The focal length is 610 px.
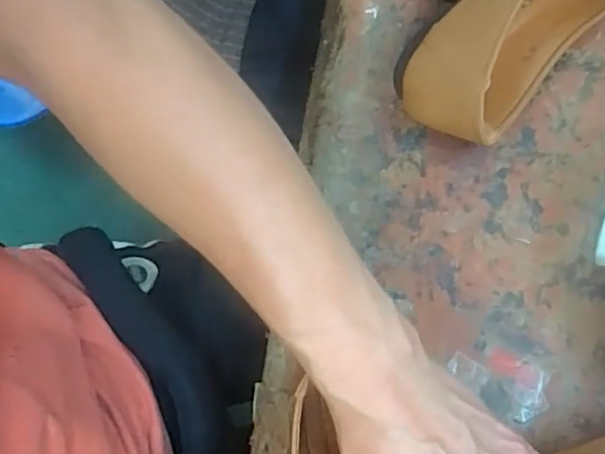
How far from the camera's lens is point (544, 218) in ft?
1.343

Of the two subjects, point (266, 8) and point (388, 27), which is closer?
point (388, 27)

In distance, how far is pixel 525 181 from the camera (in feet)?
1.369

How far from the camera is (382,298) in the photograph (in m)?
0.293

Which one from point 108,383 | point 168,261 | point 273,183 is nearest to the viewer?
point 273,183

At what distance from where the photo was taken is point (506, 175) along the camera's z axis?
419 millimetres

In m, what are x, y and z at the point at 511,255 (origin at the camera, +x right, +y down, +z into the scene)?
(0.142, 0.019, 0.407)

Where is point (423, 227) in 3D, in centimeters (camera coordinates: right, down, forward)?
(8.4, 0.1, 41.5)

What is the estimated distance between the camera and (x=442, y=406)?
296 mm

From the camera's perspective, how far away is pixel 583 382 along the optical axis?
383mm

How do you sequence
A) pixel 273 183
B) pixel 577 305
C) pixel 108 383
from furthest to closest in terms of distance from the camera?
pixel 108 383 → pixel 577 305 → pixel 273 183

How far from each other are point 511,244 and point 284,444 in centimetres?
20.1

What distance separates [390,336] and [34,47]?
19.0 centimetres

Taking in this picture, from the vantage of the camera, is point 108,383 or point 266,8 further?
point 266,8

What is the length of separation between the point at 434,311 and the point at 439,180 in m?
0.091

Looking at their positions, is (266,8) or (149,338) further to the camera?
(266,8)

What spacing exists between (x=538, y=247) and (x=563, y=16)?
0.166 meters

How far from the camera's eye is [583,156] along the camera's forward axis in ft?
1.367

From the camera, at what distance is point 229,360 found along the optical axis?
48.9 cm

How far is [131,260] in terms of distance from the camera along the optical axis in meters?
0.516

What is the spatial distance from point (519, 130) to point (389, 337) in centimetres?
21.3

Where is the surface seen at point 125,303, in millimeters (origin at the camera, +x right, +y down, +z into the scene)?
(-136, 60, 489)

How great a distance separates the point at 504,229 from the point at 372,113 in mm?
123
